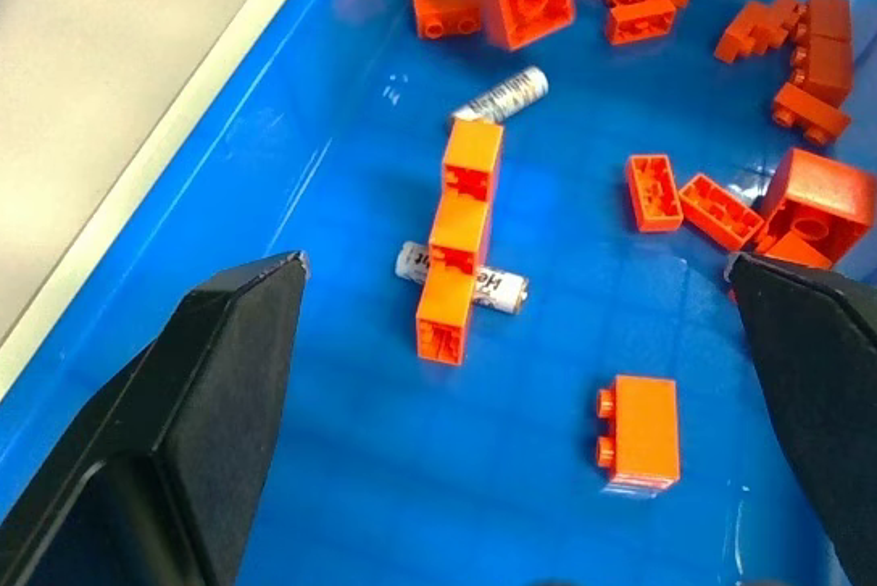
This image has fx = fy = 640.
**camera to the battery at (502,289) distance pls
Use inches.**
8.5 in

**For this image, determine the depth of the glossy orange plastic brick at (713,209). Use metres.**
0.235 m

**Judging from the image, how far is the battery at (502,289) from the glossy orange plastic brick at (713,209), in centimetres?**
8.7 cm

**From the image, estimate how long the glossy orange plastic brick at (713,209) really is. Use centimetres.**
3.0 cm

